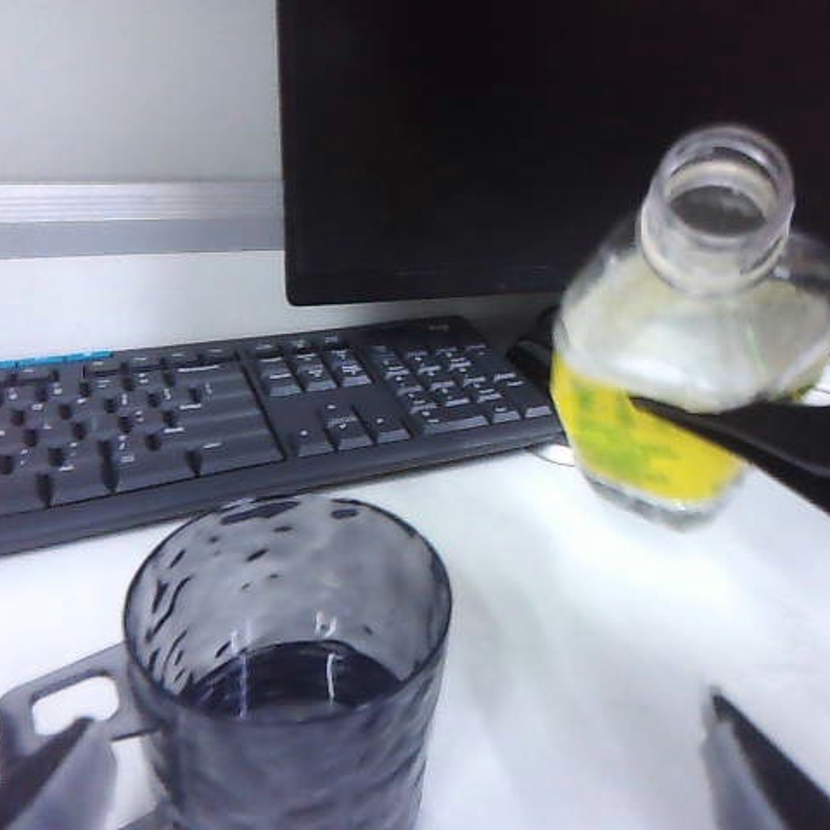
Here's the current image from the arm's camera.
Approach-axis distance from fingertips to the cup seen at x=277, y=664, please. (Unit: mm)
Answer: Approx. 106 mm.
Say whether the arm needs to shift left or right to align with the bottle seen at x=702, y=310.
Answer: right
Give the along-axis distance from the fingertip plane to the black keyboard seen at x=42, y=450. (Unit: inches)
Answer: The black keyboard seen at x=42, y=450: 8.8 in.
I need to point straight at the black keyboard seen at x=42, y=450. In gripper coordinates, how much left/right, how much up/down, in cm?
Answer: You'd move 18.1 cm left and 9.8 cm down.
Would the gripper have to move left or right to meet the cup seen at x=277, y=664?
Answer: I'd say left.
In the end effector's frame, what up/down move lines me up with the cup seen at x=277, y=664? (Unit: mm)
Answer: Move the gripper 101 mm down.
